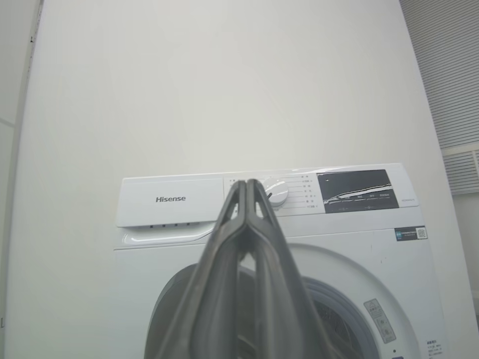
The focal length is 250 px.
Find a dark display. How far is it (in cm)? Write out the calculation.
Position in the image: (356, 191)
Edges: (321, 193), (392, 188)
Span in pixels = √((392 - 321)² + (193 - 188)²) = 71 px
Real span ≈ 15.2 cm
Depth = focal length · real span / span in pixels = 250 · 15.2 / 71 = 53.5 cm
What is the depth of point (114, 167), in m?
1.065
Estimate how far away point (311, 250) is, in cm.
46.7
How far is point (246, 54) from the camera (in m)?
1.242
